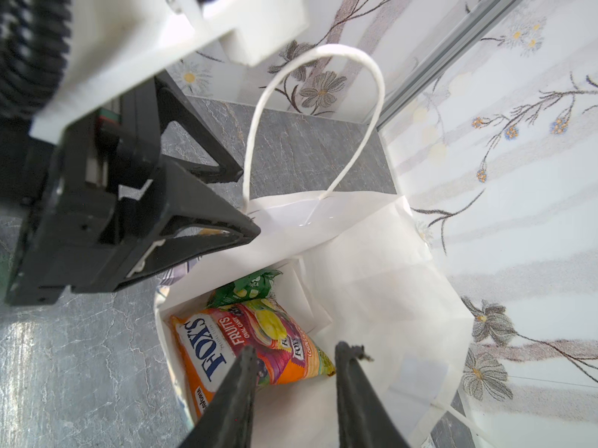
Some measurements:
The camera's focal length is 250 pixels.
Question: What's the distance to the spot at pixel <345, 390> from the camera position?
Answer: Close to 74 millimetres.

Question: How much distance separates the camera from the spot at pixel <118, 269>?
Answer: I'd estimate 103 millimetres.

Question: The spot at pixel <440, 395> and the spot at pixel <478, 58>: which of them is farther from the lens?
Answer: The spot at pixel <478, 58> lies farther out.

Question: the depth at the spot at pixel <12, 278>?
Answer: Roughly 86 millimetres.

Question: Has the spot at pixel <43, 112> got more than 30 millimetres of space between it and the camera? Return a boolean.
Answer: True

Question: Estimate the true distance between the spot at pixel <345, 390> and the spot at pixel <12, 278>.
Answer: They're about 115 millimetres apart.

